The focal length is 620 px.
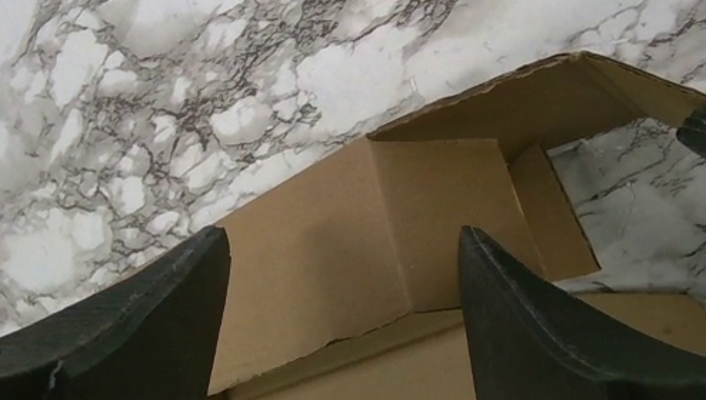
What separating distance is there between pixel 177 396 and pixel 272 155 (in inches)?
7.78

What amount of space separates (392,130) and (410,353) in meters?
0.128

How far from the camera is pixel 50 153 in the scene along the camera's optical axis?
39.8 centimetres

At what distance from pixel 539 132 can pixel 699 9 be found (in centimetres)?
7.1

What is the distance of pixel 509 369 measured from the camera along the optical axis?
9.6 centimetres

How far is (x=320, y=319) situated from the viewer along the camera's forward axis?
0.531 feet

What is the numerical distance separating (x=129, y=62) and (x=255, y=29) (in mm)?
96

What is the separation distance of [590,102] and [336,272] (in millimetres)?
90

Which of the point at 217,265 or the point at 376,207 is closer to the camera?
the point at 217,265

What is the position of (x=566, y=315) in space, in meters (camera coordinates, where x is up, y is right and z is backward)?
(-0.017, 0.032, -0.092)

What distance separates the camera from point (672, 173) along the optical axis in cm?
20.6

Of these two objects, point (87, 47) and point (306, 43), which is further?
point (87, 47)

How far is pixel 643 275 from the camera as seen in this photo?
21.1cm

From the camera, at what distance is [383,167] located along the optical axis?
16.0 cm

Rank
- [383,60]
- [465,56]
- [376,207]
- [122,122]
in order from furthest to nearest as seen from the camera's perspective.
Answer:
1. [122,122]
2. [383,60]
3. [465,56]
4. [376,207]

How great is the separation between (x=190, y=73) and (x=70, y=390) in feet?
0.916

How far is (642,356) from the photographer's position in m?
0.073

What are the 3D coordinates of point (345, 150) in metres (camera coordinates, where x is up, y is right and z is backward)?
(0.013, -0.002, -0.165)

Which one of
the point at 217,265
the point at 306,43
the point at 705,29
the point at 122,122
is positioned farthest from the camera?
the point at 122,122

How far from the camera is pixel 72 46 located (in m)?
0.387

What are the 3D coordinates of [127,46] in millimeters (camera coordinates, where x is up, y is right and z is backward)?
(90, -131, -358)

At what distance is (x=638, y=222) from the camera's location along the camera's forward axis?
21.2 centimetres

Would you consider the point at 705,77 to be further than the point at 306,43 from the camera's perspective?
No
